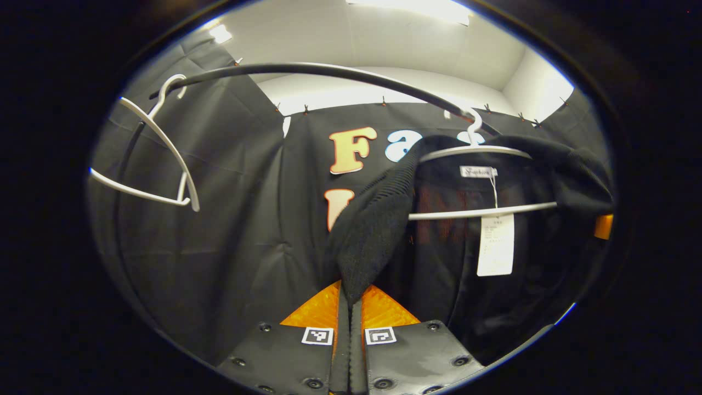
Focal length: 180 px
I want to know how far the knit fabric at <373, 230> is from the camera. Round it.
13 centimetres
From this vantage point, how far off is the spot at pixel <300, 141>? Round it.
102 centimetres
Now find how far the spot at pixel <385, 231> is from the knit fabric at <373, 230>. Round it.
1 centimetre
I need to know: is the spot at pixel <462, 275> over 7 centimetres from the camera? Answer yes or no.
yes
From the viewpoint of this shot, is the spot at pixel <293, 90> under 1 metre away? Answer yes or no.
no
